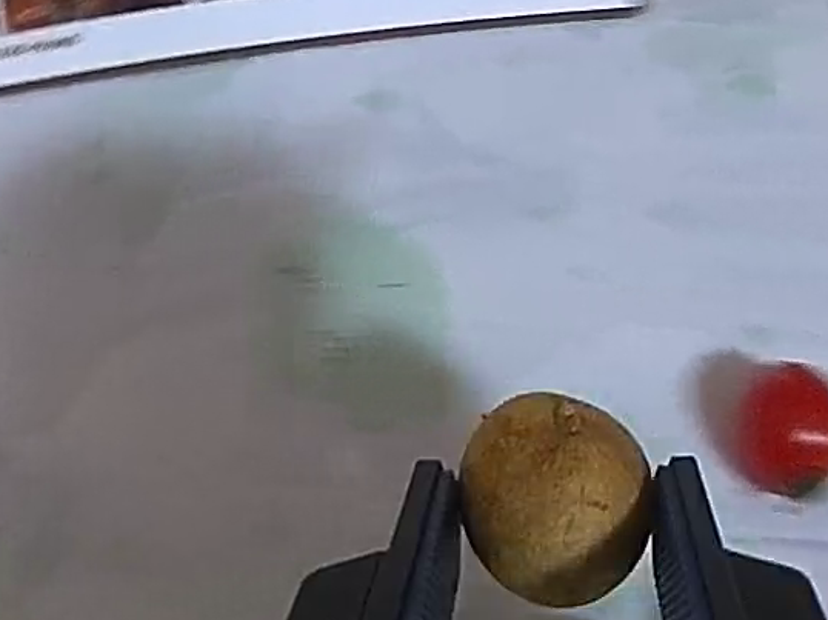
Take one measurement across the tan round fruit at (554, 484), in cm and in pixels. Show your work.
Physical size ≈ 3.0 cm
Edges: (546, 606), (560, 394)
Size in the image = sqrt((560 - 546)^2 + (606 - 394)^2) = 212 px
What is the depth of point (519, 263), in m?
0.239
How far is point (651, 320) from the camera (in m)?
0.232
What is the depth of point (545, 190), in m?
0.258
